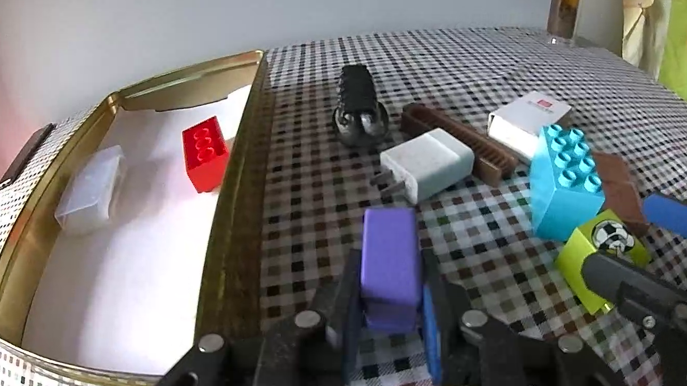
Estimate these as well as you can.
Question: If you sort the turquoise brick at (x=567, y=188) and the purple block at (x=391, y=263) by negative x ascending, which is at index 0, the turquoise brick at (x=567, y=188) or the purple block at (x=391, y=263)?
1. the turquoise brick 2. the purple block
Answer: 1

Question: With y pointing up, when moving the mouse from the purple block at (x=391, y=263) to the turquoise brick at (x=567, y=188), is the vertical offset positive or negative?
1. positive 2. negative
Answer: 1

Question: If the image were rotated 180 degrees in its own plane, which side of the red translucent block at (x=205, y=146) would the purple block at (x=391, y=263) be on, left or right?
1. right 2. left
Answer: 2

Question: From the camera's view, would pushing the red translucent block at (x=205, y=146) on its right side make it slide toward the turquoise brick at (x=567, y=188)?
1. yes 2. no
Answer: 2

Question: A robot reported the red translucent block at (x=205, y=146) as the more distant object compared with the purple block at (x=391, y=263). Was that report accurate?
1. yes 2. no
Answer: 1

